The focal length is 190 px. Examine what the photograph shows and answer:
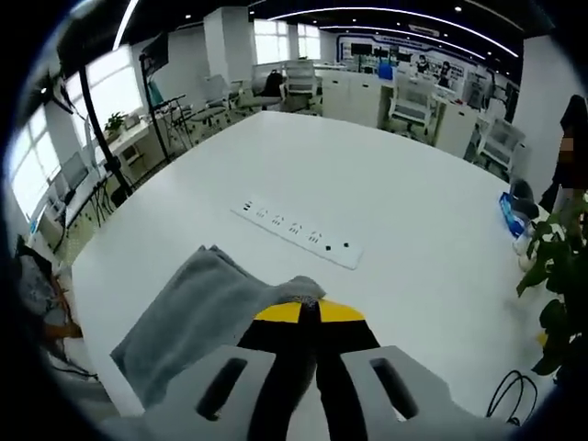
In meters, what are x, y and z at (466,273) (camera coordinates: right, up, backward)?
(0.318, -0.115, -0.273)

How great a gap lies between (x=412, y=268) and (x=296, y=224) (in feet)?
0.775

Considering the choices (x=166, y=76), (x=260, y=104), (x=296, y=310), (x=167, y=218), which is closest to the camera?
(x=296, y=310)

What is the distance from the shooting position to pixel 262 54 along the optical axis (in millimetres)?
3790

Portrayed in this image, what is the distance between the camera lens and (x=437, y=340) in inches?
8.01

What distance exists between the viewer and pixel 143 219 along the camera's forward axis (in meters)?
0.415

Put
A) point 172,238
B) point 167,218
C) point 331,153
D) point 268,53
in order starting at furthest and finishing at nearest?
point 268,53 → point 331,153 → point 167,218 → point 172,238

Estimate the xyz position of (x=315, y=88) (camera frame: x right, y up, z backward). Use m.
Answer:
(0.139, 1.678, -2.194)

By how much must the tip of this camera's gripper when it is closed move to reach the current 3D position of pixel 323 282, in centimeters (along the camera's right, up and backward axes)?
(1.9, -5.3, -17.0)

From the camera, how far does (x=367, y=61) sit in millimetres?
4035

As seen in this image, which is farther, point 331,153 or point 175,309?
point 331,153

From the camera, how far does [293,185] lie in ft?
1.541

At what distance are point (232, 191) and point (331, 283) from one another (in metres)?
0.327

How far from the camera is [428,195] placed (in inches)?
16.84

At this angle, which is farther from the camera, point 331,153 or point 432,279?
point 331,153

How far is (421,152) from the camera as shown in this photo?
0.579m

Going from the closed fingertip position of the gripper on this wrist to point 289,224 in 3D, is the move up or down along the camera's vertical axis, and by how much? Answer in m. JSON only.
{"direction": "up", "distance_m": 0.036}

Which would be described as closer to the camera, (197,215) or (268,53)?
(197,215)

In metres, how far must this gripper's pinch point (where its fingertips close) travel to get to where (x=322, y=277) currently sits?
0.182

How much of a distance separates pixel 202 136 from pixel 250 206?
117.71 inches

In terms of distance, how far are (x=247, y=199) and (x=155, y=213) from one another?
0.286 metres

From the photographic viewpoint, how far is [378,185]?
45.9 cm

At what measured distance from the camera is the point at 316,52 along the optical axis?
4.931 meters

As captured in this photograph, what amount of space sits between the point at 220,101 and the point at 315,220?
3145 mm

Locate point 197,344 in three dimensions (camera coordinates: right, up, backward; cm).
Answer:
(-16.8, -20.3, -21.8)

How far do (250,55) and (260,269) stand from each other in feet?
15.712

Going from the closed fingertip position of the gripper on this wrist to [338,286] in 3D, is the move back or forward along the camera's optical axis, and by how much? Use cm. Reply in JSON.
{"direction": "forward", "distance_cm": 16.3}
